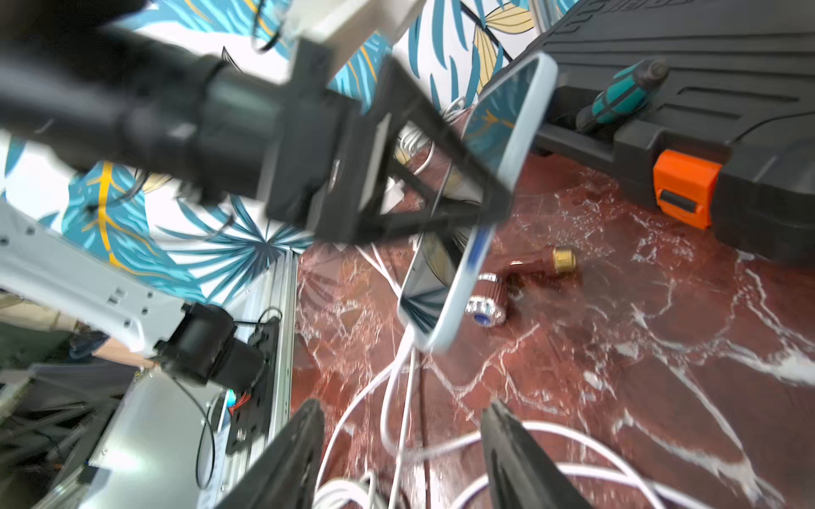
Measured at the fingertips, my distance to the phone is 66 mm.
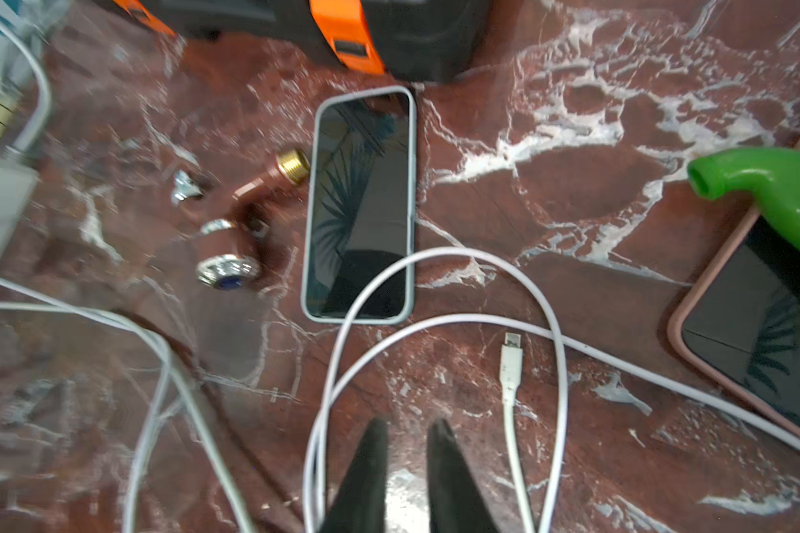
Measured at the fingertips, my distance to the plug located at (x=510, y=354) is 98 mm.
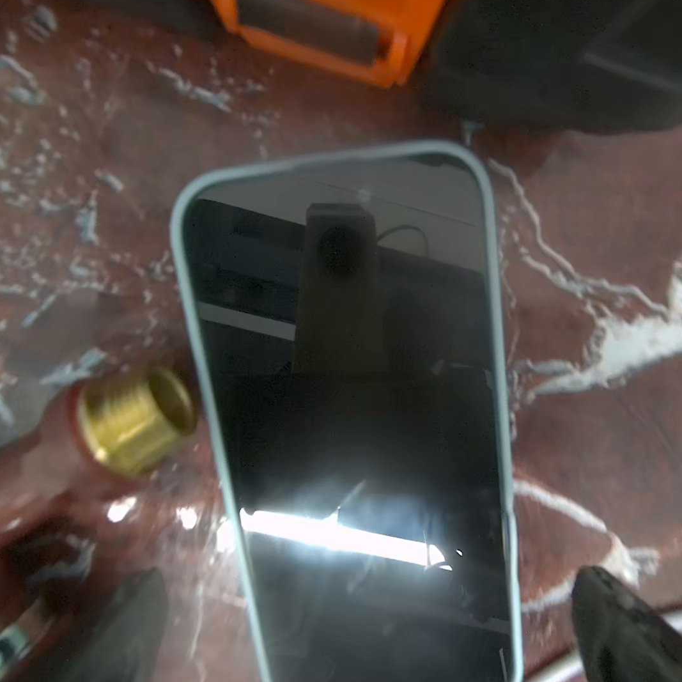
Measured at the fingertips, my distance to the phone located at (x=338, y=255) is 70 mm.
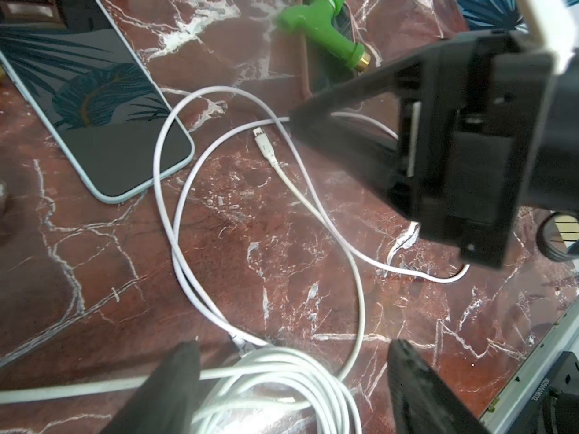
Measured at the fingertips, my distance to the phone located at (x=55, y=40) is 241 mm.
